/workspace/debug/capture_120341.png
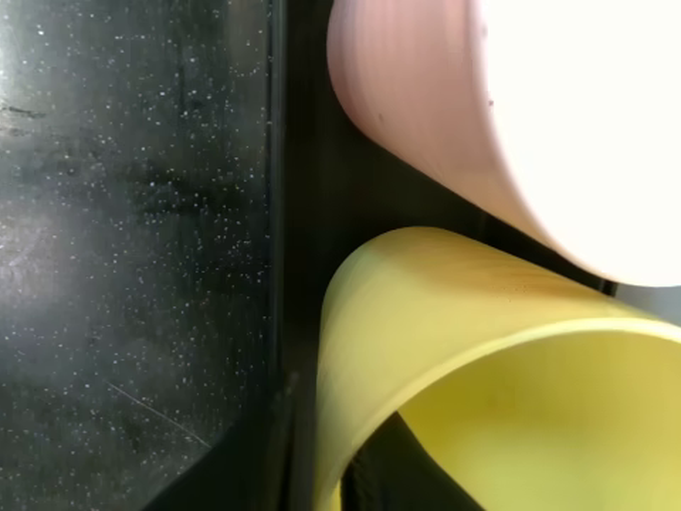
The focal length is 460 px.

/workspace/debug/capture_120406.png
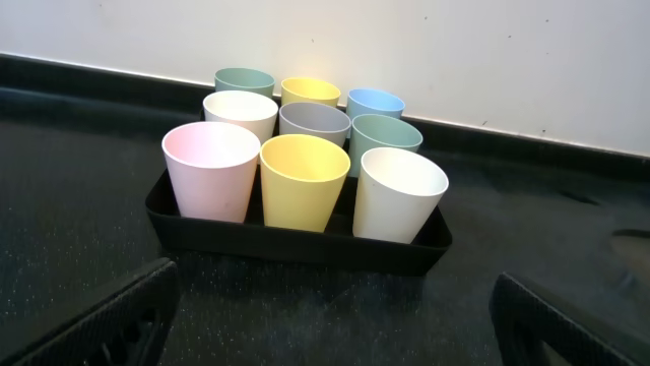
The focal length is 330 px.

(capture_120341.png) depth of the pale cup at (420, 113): 6.6 centimeters
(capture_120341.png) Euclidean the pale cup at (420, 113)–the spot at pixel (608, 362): 7.2 centimeters
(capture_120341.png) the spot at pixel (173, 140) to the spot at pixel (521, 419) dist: 11.7 centimeters
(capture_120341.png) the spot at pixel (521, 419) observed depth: 12.2 centimeters
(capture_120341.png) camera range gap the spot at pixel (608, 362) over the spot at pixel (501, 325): 3.5 centimeters
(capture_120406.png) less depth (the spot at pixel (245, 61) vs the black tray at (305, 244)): the black tray at (305, 244)
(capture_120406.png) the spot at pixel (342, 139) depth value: 33.8 centimeters
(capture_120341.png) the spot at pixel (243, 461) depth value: 6.5 centimeters
